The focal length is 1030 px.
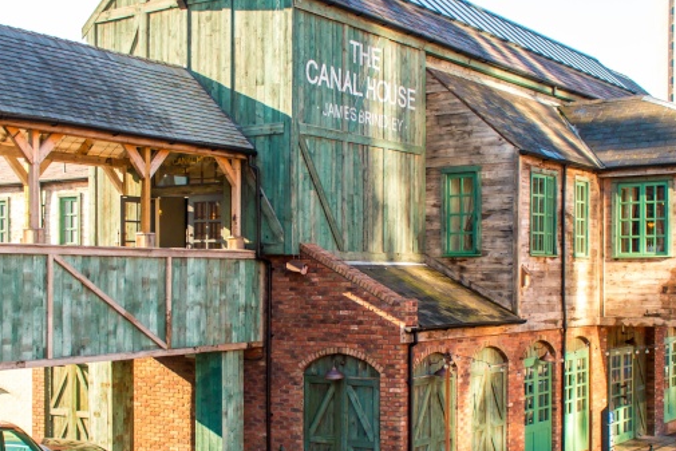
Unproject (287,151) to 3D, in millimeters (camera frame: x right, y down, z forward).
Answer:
(-848, -1215, 17172)

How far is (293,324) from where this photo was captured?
16.9m

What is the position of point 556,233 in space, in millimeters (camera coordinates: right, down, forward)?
(4357, 169, 20791)

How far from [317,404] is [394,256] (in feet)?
13.5

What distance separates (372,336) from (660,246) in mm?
8176

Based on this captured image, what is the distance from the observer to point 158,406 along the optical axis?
18.1 metres

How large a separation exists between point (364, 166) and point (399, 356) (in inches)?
178

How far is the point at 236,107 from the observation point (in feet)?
58.3

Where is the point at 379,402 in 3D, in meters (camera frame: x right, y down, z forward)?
(0.65, 2.76, 15.99)

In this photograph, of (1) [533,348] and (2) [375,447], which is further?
(1) [533,348]

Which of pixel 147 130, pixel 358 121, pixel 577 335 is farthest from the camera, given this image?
pixel 577 335

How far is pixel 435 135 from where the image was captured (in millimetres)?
20696

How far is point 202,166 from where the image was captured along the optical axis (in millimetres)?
18756

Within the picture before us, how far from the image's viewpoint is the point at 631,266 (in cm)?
2184

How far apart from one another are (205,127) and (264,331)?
11.5ft

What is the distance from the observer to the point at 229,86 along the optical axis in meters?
17.9

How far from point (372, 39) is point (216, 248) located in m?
4.91

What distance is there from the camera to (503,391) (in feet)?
64.0

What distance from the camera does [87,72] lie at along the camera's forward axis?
15643 millimetres

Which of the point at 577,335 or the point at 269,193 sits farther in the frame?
the point at 577,335

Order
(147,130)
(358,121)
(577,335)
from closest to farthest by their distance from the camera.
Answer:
(147,130) → (358,121) → (577,335)

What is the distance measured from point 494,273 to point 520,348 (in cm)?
154

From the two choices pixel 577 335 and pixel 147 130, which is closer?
pixel 147 130
